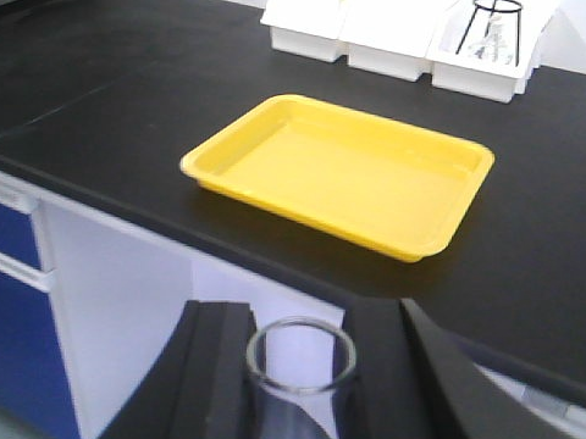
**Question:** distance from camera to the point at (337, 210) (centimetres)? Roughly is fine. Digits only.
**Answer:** 71

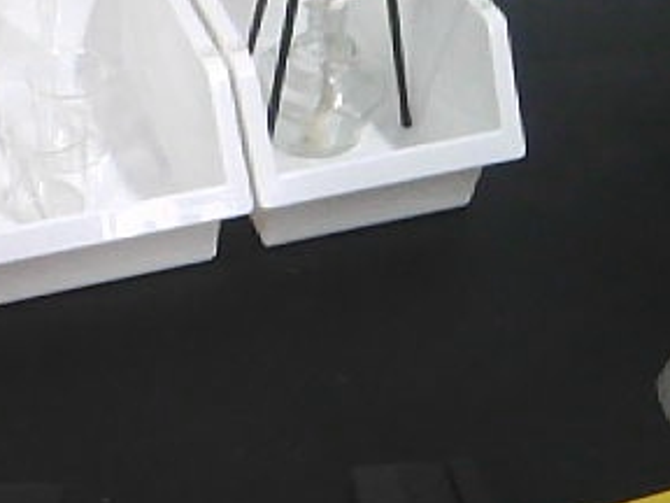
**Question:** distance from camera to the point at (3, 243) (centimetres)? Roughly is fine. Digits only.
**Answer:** 55

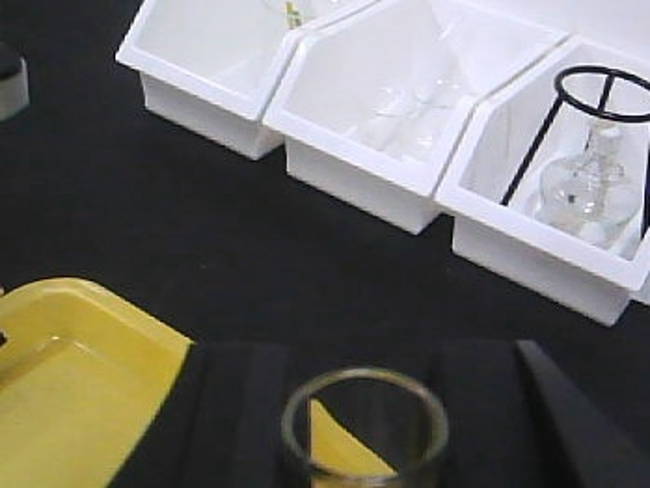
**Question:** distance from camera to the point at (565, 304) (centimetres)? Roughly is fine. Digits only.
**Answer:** 66

